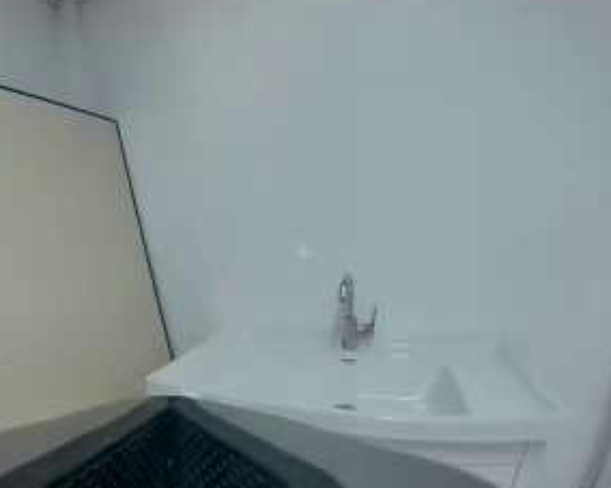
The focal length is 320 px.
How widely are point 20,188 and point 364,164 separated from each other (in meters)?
1.182

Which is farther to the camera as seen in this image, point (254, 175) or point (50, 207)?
point (254, 175)

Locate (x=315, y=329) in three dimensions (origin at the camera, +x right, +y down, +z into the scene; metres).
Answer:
(0.045, 0.319, 1.248)

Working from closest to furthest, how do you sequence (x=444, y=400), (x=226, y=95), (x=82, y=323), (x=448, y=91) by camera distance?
1. (x=444, y=400)
2. (x=82, y=323)
3. (x=448, y=91)
4. (x=226, y=95)

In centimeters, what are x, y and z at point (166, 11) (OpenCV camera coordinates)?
(-56.3, -111.7, 125.1)

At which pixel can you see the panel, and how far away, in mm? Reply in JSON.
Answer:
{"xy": [24, 256], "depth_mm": 735}

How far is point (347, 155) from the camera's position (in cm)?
119.2

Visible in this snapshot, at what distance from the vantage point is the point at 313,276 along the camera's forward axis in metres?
1.237

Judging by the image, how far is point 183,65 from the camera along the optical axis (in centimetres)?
125.6

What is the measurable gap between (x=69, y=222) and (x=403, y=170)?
118.9 centimetres

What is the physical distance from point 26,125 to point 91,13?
101.8cm

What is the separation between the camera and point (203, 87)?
1.253 meters

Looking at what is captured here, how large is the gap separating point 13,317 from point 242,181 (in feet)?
3.092

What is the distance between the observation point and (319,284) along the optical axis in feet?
4.051

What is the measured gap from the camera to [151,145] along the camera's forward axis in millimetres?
1300

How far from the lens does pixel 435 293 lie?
3.848 feet

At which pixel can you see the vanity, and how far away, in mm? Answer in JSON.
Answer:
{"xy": [358, 383], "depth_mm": 908}

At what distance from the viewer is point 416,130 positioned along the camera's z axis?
114.9 cm

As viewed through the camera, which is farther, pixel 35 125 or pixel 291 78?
pixel 291 78
